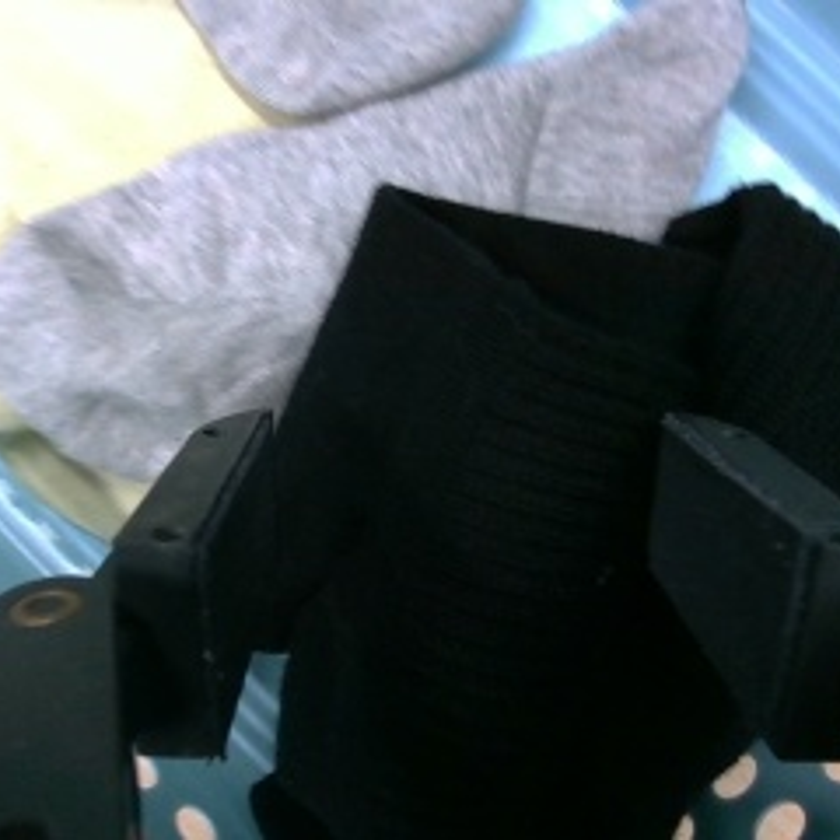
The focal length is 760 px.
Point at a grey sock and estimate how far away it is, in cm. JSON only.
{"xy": [155, 295], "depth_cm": 13.4}
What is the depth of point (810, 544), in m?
0.06
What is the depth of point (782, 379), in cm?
9.3
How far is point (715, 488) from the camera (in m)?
0.08
